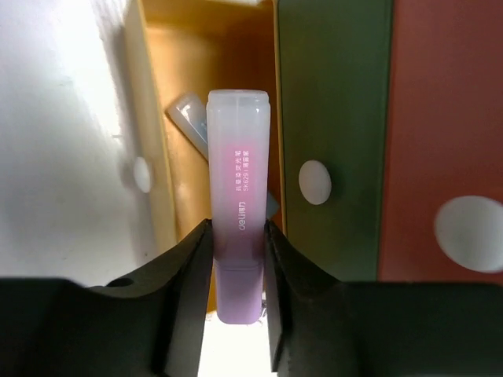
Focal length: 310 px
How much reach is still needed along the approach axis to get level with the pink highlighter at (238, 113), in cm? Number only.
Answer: 1.2
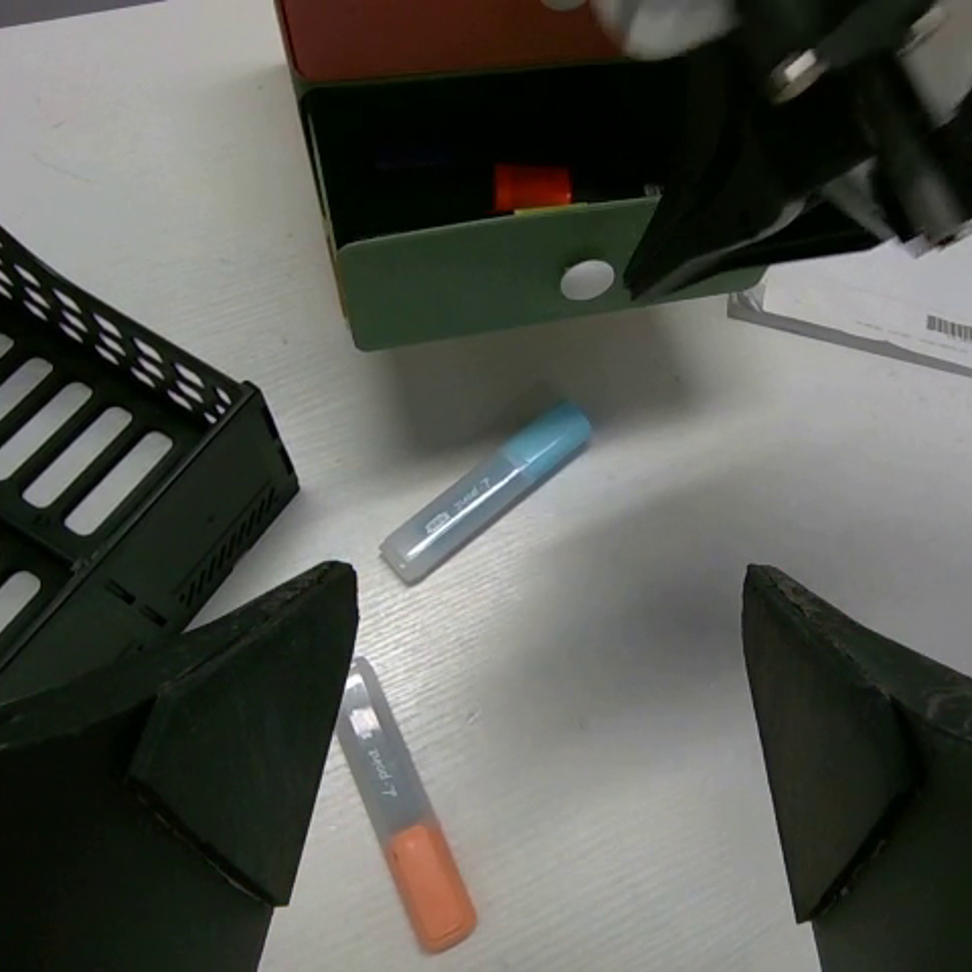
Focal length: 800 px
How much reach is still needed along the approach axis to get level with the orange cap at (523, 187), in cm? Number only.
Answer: 23.5
